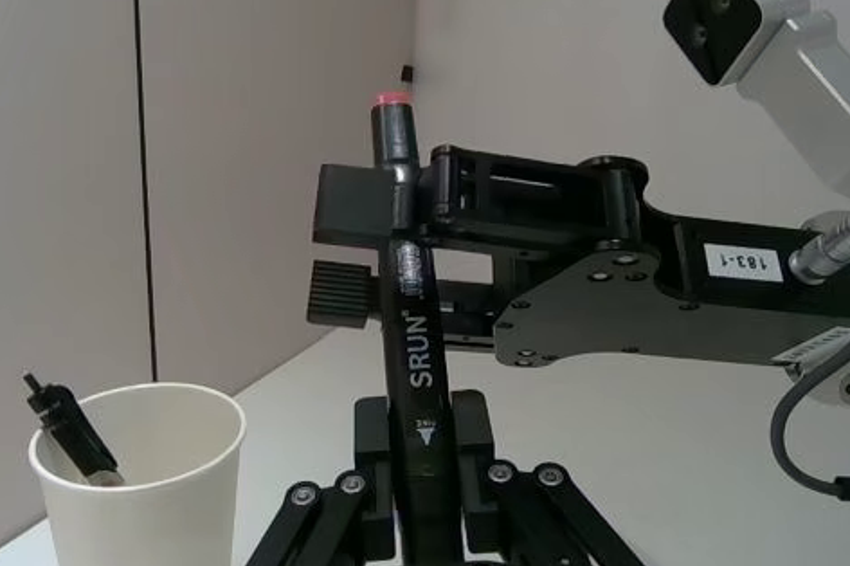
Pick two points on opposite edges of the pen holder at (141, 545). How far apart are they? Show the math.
Physical span ≈ 7.3 cm
Edge pixels: (45, 504), (235, 504)
Span in pixels = 235 - 45 = 190 px
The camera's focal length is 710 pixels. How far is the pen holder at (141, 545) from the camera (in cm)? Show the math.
Distance from the camera = focal length × physical span / span in pixels = 710 × 7.3 / 190 = 27.3 cm
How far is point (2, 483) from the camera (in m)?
0.388
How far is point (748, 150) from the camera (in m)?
0.705
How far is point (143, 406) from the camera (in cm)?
33.9
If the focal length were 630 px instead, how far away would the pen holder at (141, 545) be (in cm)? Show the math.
Distance from the camera = focal length × physical span / span in pixels = 630 × 7.3 / 190 = 24.2 cm
